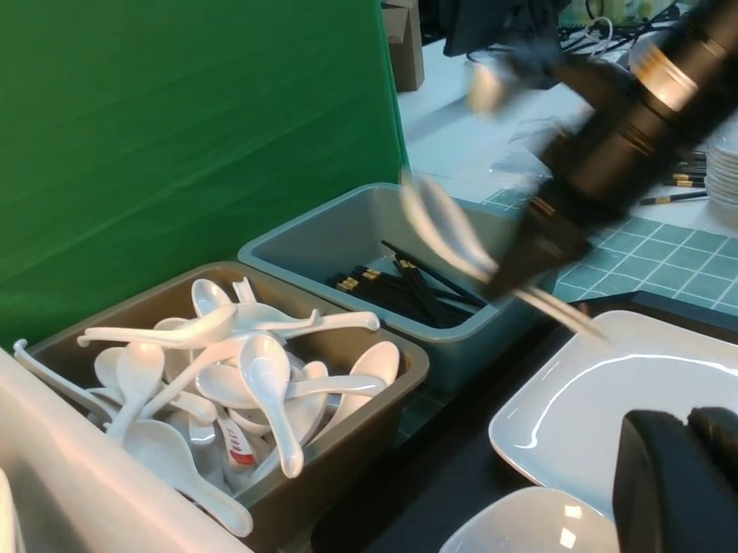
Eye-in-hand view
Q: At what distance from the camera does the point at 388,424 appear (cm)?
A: About 55.0 cm.
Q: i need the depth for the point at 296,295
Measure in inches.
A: About 26.3 in.
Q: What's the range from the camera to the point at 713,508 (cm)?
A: About 8.5 cm.
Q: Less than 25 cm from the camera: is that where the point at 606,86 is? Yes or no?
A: No.
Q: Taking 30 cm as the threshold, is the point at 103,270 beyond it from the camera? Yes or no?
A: Yes.
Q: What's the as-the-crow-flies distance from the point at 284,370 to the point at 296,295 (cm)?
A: About 10.9 cm.
